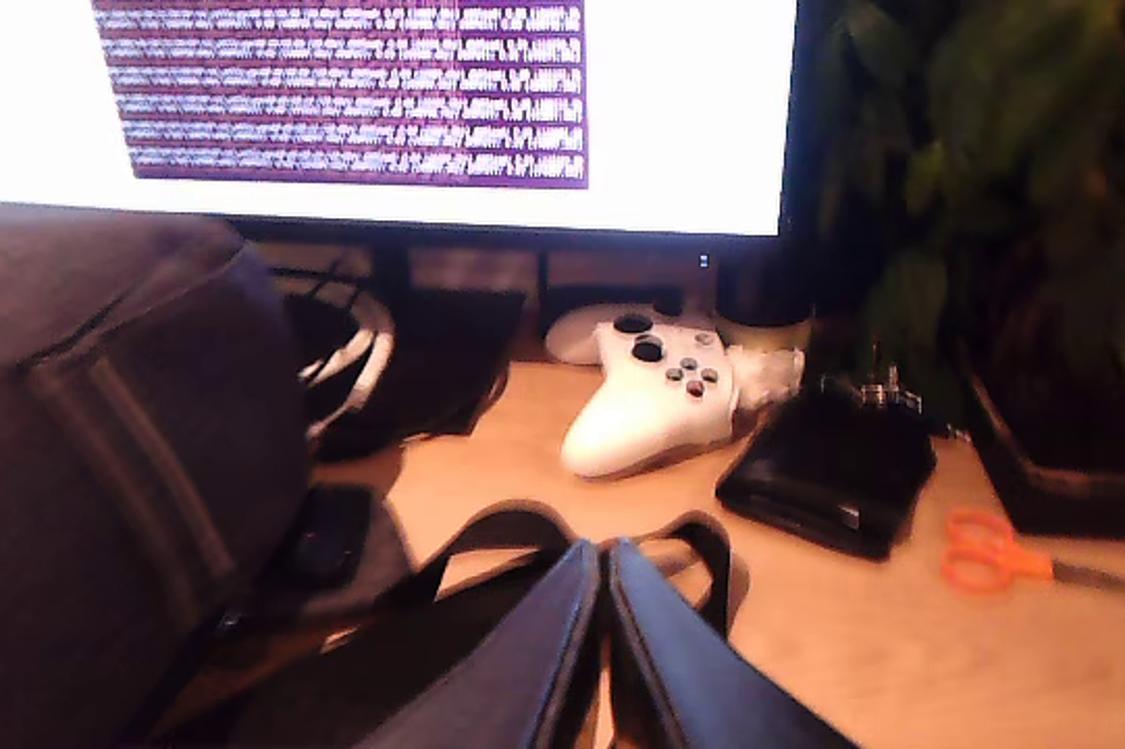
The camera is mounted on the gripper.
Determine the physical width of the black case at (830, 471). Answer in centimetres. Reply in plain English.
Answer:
The black case at (830, 471) has a width of 9.5 cm.
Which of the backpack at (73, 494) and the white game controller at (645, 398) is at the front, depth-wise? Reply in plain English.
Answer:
In the depth comparison of the backpack at (73, 494) and the white game controller at (645, 398), the closer one is the backpack.
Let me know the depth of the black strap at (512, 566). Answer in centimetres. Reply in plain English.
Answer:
The black strap at (512, 566) is at a depth of 46.1 cm.
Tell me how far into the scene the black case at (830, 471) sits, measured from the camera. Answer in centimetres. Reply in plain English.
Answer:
From where the picture was taken, the black case at (830, 471) is about 51.5 cm away.
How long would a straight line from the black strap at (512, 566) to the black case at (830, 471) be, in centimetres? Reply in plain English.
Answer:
In the real scene, the black strap at (512, 566) and the black case at (830, 471) are separated by 18.3 cm, point to point.
